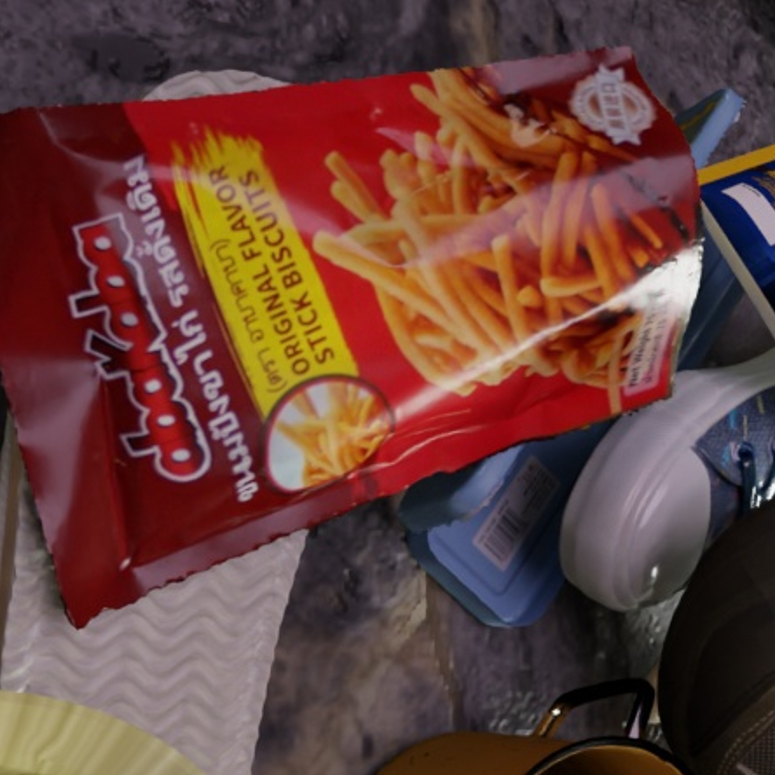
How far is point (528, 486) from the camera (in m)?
0.558
